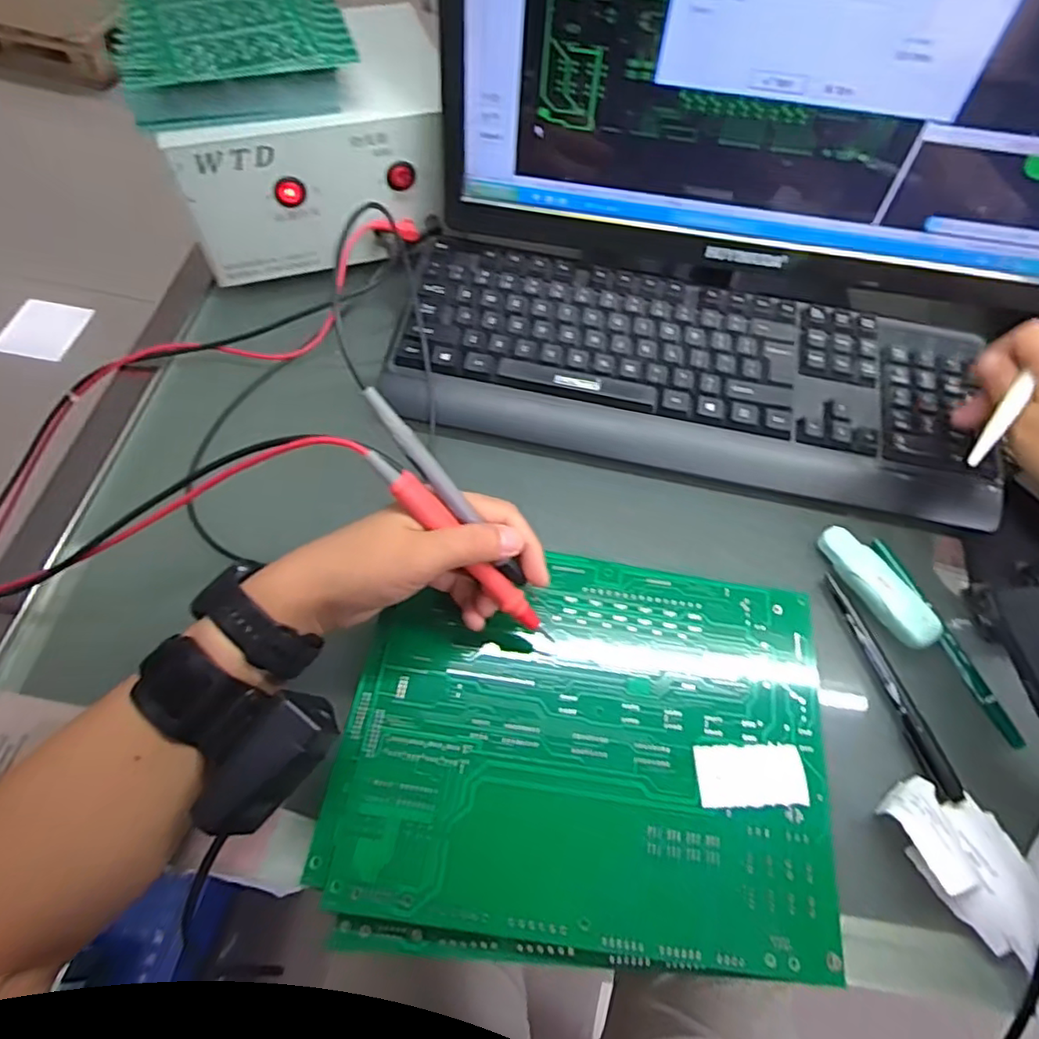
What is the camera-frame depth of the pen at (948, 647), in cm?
38.5
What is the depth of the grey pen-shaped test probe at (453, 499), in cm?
31.3
